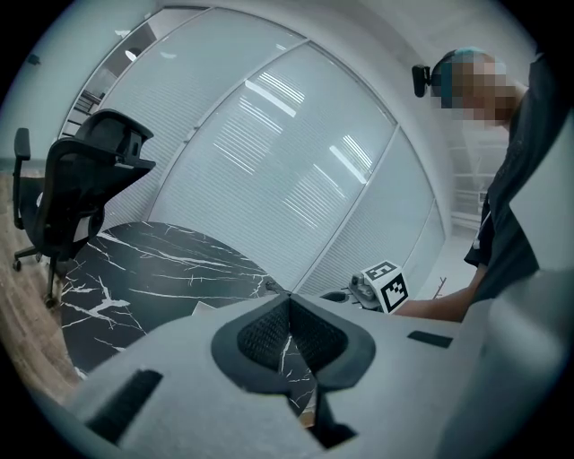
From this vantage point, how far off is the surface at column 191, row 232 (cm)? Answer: 58.9
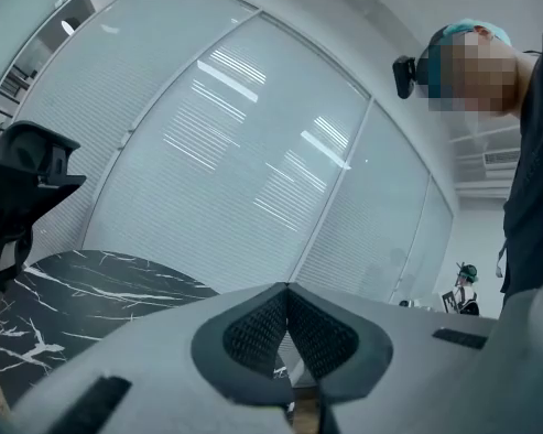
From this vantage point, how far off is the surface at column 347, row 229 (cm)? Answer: 99.5
